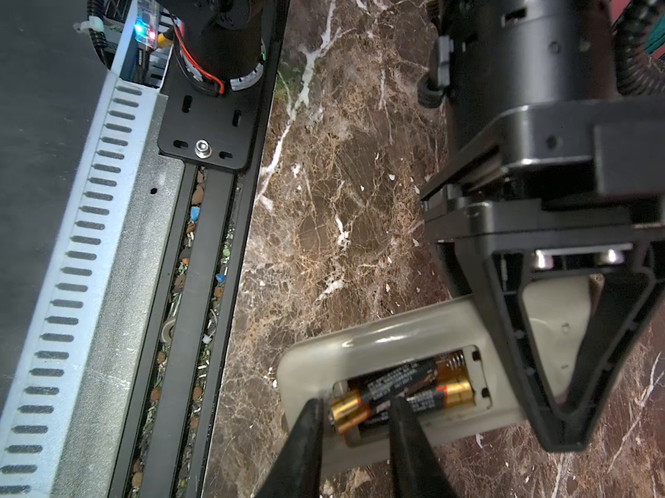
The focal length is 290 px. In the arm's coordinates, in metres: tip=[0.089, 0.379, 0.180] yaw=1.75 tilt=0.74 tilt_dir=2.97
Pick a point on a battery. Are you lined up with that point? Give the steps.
Battery: pixel (405, 379)
Going straight down, the gripper lands at: (340, 403)
Offset right in the image ≈ 0.025 m
Offset up in the image ≈ 0.008 m
Image right, in the arm's axes = (cos(yaw), sin(yaw)) = (cos(1.75), sin(1.75)) = (-0.178, 0.984)
Image up, in the arm's axes = (-sin(yaw), cos(yaw)) = (-0.984, -0.178)
Move = offset right · image right + offset up · image up = 0.025 · (-0.178, 0.984) + 0.008 · (-0.984, -0.178) = (-0.012, 0.023) m
Goal = tip + move = (0.089, 0.379) + (-0.012, 0.023) = (0.077, 0.402) m
Length of the move = √((-0.012)² + 0.023²) = 0.026 m
Lined up (within 0.02 m)? 0.026 ≥ 0.02, so no
